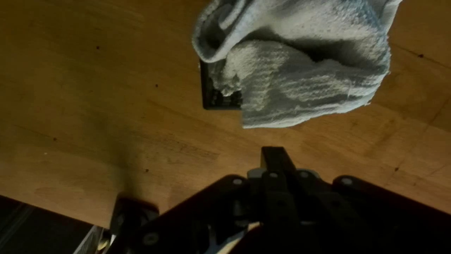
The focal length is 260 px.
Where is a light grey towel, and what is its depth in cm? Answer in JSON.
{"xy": [295, 51], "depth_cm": 19.8}
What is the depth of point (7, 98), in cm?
39.2
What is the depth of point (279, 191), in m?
0.107
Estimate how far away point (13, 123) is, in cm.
40.7
